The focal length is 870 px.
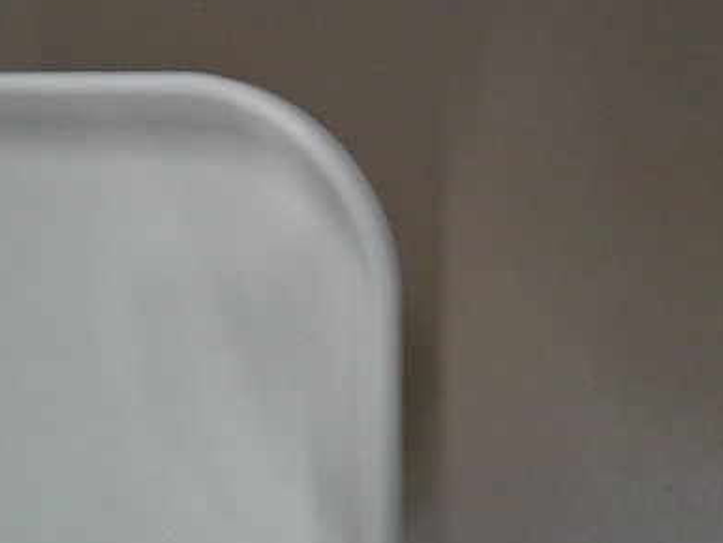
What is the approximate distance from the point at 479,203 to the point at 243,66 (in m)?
0.081

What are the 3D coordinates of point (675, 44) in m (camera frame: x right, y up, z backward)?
(0.080, 0.058, -0.223)

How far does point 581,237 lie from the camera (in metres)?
0.244

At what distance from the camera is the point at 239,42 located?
25.7 centimetres

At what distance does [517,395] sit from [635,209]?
0.210ft

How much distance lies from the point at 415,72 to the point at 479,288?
65 millimetres

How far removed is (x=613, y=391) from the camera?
252 millimetres

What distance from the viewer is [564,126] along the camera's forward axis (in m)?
0.238

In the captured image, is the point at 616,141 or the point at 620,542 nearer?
the point at 616,141

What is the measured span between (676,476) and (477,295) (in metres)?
0.075

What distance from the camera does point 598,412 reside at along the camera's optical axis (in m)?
0.254

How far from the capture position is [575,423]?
25.7 centimetres

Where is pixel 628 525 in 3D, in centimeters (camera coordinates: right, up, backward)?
(7.7, -7.4, -26.0)

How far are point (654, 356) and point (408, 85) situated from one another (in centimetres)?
10.2

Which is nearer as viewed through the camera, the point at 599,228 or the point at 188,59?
the point at 599,228

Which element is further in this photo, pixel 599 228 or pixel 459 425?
pixel 459 425

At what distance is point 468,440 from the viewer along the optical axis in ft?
0.873

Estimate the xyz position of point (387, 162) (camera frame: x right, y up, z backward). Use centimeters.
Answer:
(0.8, 3.2, -25.2)

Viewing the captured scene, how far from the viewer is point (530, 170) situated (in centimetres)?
24.3

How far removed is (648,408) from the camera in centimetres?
25.0

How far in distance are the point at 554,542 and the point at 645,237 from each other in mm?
97
